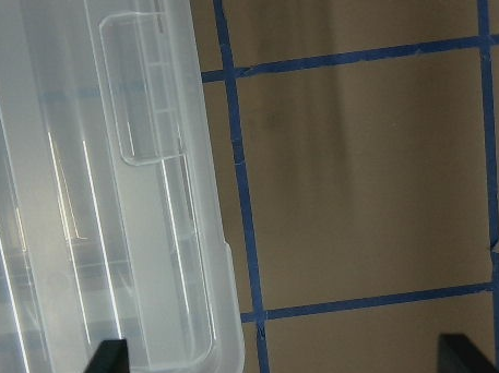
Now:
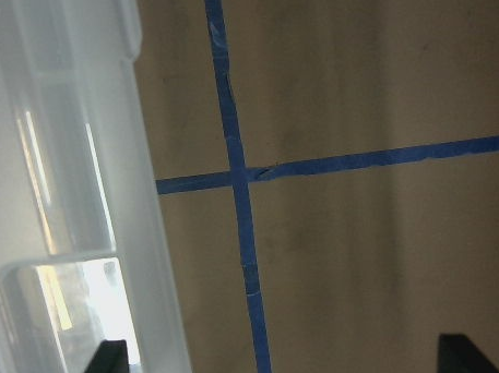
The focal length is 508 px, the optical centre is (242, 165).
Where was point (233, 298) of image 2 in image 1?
[224, 166]
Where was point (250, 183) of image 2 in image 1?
[237, 78]
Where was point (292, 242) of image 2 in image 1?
[266, 123]
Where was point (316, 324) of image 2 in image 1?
[285, 187]
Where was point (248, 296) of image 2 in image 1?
[235, 164]
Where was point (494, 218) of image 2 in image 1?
[410, 106]
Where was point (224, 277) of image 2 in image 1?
[218, 150]
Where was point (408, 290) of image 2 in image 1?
[352, 161]
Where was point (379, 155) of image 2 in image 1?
[326, 58]
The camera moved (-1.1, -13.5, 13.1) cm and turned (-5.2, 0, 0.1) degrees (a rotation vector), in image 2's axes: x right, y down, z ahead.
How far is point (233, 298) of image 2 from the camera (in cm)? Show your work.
Match in image 1: (224, 166)
Lens distortion: small
Corrected for the turn = (224, 166) rotated by (5.2, 0, -0.1) degrees = (224, 120)
Disparity in y = 120 - 298 = -178 px
Pixels from centre = 120 - 165 = -45 px
Depth = (focal length * move down - pixels from centre * move ahead) / disparity = (508 * (-13.5) - (-45) * 13.1) / (-178) = (-6858 - (-589.5)) / (-178) = -6268.5 / (-178) = 35.2 cm
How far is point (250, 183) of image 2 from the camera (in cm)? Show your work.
Match in image 1: (237, 78)
Lens distortion: small
Corrected for the turn = (237, 78) rotated by (5.2, 0, -0.1) degrees = (237, 30)
Disparity in y = 30 - 183 = -153 px
Pixels from centre = 30 - 165 = -135 px
Depth = (focal length * move down - pixels from centre * move ahead) / disparity = (508 * (-13.5) - (-135) * 13.1) / (-153) = (-6858 - (-1768.5)) / (-153) = -5089.5 / (-153) = 33.3 cm
